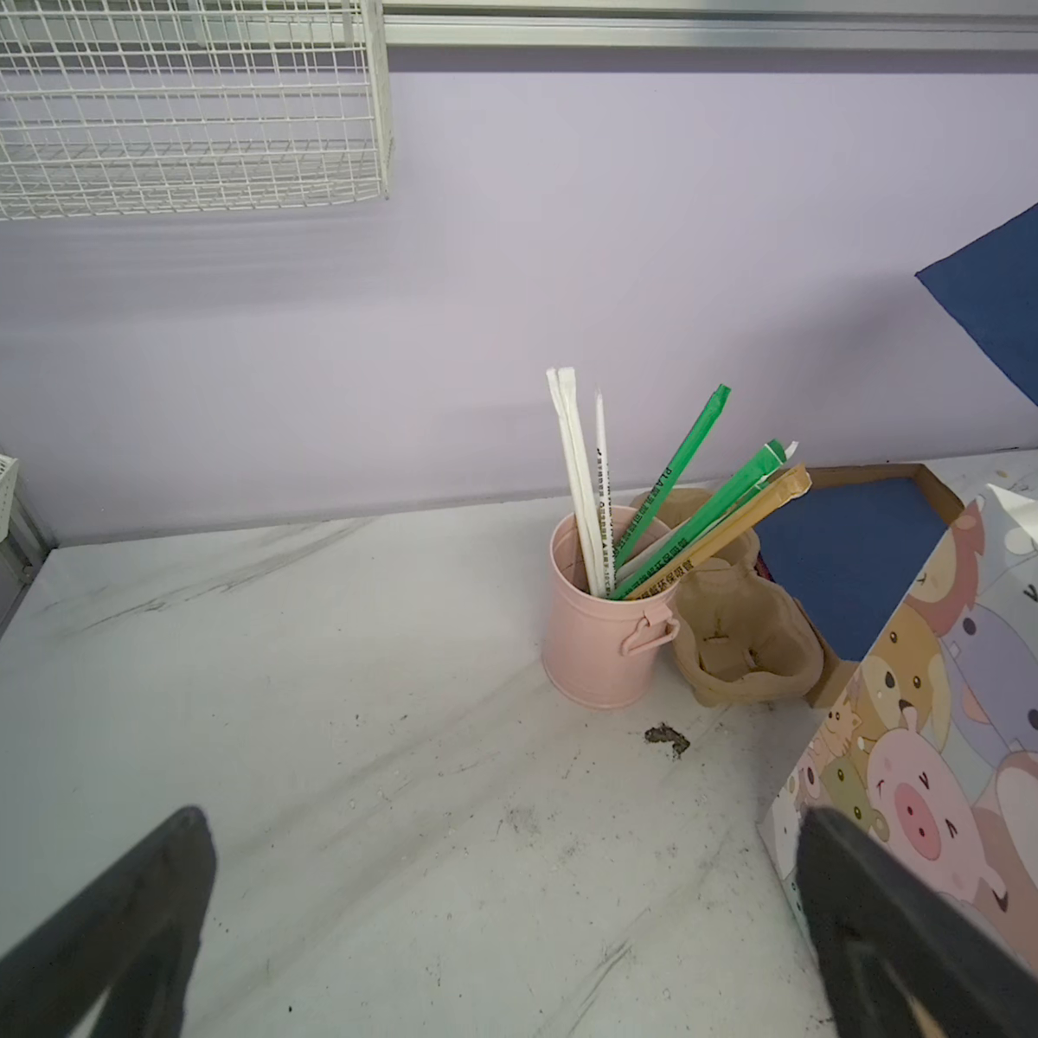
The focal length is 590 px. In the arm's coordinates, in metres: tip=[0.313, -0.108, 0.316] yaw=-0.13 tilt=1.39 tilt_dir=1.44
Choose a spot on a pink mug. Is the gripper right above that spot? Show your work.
Pink mug: at (605, 639)
Spot straight below the gripper: below the image
Offset right in the image ≈ 0.072 m
Offset up in the image ≈ 0.226 m
Image right, in the arm's axes = (cos(yaw), sin(yaw)) = (cos(-0.13), sin(-0.13)) = (0.992, -0.130)
Image up, in the arm's axes = (-sin(yaw), cos(yaw)) = (0.130, 0.992)
Move = offset right · image right + offset up · image up = 0.072 · (0.992, -0.130) + 0.226 · (0.130, 0.992) = (0.101, 0.215) m
New position = tip + move = (0.313, -0.108) + (0.101, 0.215) = (0.414, 0.107) m
Distance to move = √(0.101² + 0.215²) = 0.238 m
Lined up (within 0.02 m)? 0.238 ≥ 0.02, so no
